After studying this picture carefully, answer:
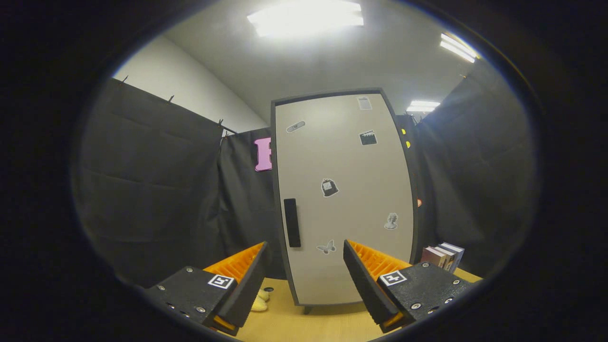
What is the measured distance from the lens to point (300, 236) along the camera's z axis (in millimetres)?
361

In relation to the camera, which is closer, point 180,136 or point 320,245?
point 320,245

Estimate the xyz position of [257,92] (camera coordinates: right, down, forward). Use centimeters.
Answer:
(-74.9, -142.9, 189.5)

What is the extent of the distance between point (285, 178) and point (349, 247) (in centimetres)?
28.5

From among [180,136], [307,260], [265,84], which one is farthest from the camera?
[265,84]

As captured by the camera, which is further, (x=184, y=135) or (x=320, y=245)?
(x=184, y=135)

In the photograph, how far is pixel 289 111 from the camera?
414 millimetres

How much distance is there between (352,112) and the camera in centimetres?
37.9

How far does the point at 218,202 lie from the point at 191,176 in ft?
1.12

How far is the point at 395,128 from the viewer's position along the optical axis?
13.87 inches

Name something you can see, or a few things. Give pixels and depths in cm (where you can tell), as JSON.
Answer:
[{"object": "dark vertical handle", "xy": [292, 222], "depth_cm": 35.8}, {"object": "cabinet door", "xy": [344, 199], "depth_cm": 35.8}, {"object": "tan tabletop", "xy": [313, 325]}]

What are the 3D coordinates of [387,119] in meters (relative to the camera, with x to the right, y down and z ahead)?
(0.217, -0.179, 0.359)

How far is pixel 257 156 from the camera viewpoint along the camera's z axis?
1305 mm

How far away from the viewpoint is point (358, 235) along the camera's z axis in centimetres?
34.0

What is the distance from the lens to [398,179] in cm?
34.0

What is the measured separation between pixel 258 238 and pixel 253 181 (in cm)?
53.0

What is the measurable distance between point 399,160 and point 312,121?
258mm

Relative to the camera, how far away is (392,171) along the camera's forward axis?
34.5cm
